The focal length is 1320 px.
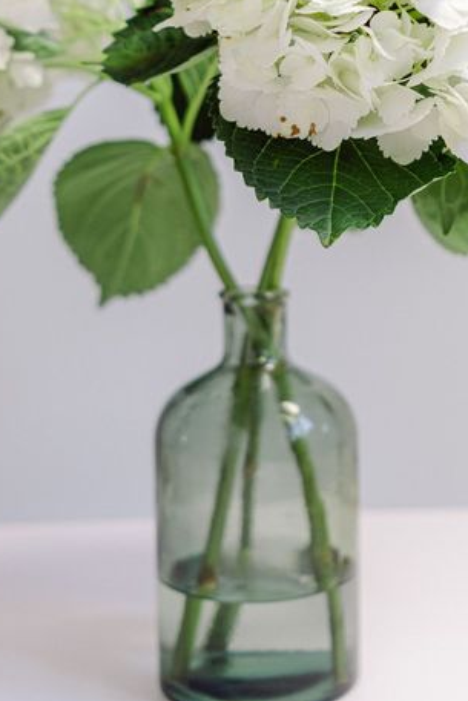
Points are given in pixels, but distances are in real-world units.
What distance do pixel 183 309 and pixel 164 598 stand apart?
17.3 inches

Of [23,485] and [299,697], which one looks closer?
[299,697]

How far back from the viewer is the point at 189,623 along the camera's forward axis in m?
0.83

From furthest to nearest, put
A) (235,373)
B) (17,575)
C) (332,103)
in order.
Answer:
(17,575), (235,373), (332,103)

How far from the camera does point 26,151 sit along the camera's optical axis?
81 cm

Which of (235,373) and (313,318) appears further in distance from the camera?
(313,318)

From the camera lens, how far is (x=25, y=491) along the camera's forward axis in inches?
48.8

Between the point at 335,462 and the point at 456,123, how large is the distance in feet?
0.92

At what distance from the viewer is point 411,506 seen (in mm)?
1277

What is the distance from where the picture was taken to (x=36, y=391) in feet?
4.03

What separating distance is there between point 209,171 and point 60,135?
31 centimetres

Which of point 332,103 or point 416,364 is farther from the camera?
point 416,364

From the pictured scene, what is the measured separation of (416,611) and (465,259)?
0.37m

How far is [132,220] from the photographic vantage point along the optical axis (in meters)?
0.90

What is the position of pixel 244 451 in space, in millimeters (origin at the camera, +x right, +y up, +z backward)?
(7, -61, -812)

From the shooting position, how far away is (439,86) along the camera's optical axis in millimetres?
613

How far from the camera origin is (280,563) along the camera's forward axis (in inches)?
32.4

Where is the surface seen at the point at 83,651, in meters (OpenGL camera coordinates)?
(-0.11, -0.21, -0.96)

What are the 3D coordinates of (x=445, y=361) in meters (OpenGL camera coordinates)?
(0.20, -0.01, -1.26)

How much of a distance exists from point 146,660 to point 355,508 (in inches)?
7.9

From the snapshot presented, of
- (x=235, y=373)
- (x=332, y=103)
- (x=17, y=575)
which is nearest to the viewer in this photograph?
(x=332, y=103)

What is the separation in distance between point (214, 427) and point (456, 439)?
0.50 meters

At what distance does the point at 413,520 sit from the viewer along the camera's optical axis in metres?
1.25
